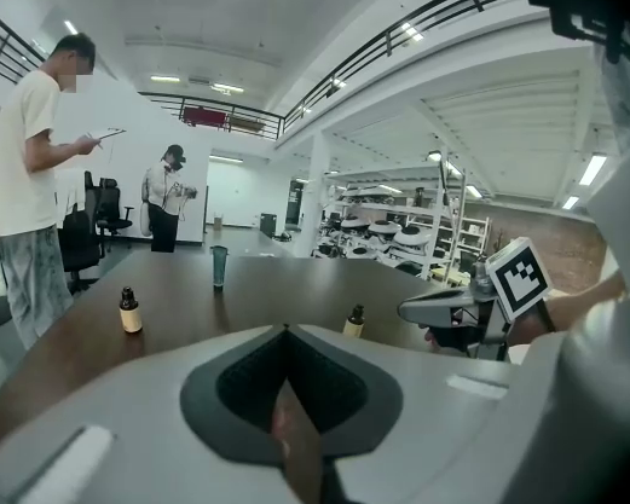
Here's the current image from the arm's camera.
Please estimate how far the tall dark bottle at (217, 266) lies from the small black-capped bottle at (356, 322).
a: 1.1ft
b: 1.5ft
a
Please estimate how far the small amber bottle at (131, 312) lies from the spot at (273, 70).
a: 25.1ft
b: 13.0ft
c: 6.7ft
a
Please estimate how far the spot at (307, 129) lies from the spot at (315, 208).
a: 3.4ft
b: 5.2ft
b
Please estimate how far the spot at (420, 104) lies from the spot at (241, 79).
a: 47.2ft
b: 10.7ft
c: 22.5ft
c
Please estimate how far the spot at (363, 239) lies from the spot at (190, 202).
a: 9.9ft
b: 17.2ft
a
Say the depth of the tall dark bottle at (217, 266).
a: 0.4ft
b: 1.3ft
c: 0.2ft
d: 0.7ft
b
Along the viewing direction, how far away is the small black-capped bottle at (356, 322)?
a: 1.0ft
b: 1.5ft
a
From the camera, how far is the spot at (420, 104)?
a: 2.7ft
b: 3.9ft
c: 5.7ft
c
